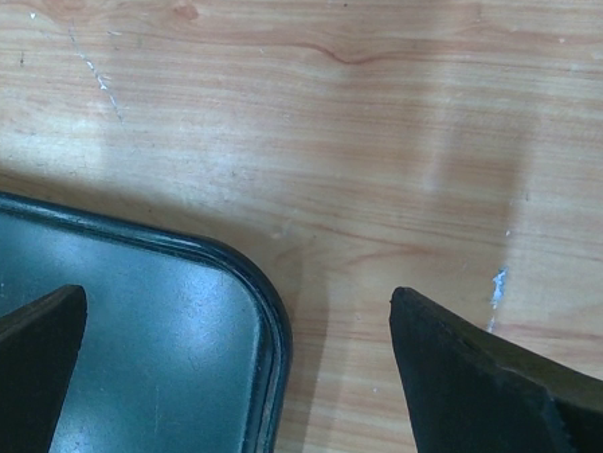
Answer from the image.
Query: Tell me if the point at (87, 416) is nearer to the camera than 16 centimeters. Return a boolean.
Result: false
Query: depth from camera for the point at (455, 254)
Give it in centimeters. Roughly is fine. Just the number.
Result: 18
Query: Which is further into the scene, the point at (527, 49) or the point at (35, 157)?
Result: point at (35, 157)
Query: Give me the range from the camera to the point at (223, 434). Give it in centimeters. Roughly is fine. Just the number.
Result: 21
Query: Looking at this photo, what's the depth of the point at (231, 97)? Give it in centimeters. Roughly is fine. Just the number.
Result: 18
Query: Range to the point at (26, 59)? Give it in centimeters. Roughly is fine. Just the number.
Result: 20
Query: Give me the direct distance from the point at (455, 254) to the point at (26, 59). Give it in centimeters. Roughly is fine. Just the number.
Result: 18
